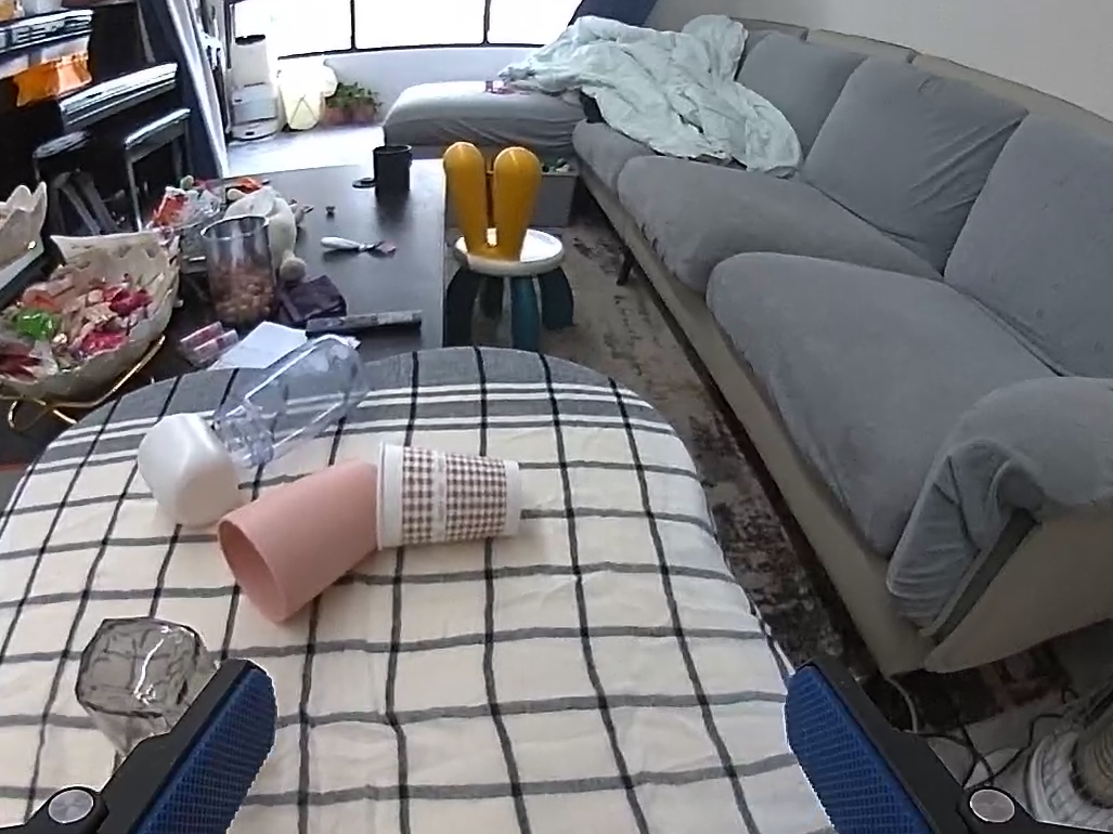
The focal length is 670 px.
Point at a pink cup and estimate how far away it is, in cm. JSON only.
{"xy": [288, 545], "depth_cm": 36.4}
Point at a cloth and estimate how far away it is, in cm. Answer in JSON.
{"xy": [668, 90], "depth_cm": 195.4}
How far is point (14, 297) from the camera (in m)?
1.671
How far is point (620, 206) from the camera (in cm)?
176.4
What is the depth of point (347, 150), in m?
3.280
